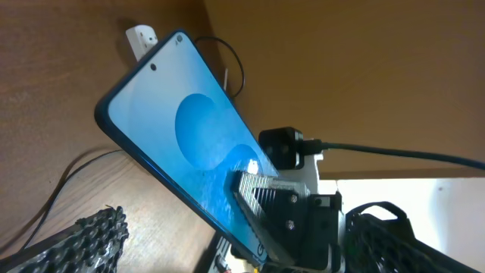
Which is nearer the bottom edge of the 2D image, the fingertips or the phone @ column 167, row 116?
the fingertips

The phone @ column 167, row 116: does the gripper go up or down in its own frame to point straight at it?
up

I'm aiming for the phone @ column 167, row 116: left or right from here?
left

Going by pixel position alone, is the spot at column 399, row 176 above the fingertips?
yes

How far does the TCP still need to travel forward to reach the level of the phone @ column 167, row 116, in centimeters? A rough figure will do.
4

